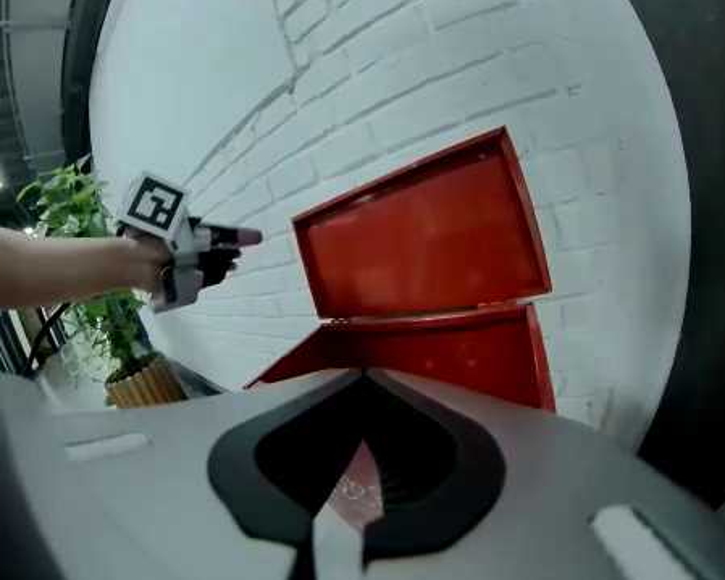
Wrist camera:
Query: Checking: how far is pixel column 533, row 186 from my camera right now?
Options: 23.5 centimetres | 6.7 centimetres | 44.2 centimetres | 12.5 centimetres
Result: 23.5 centimetres
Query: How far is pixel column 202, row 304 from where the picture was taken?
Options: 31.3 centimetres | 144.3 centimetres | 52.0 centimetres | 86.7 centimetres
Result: 86.7 centimetres
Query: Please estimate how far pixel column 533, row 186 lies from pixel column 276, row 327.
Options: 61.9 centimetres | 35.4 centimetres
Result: 61.9 centimetres
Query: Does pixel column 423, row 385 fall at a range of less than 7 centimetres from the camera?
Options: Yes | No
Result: No
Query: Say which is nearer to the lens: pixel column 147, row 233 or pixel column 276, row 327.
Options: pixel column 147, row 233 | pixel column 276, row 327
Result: pixel column 147, row 233
